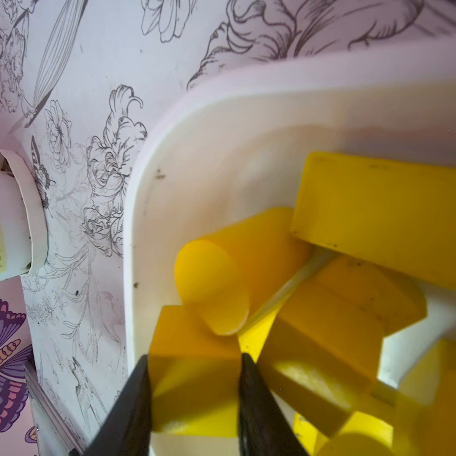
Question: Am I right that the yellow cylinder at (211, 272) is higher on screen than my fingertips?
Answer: Yes.

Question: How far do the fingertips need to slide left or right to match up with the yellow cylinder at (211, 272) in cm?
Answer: Something like 0.5 cm right.

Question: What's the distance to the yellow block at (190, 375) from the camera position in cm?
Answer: I'd say 8.3 cm.

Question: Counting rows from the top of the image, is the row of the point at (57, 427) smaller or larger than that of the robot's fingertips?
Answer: The row number is larger for the point at (57, 427).

